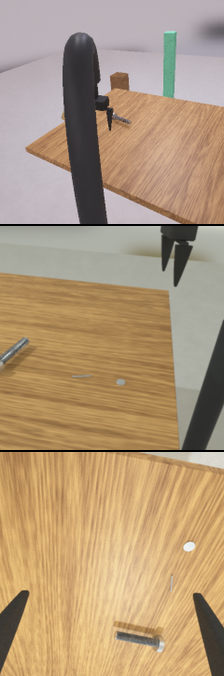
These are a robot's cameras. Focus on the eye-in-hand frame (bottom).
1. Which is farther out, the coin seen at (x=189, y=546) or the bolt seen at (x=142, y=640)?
The bolt.
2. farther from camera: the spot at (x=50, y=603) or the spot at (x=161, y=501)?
The spot at (x=50, y=603).
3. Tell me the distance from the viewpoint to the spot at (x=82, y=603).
443 mm.
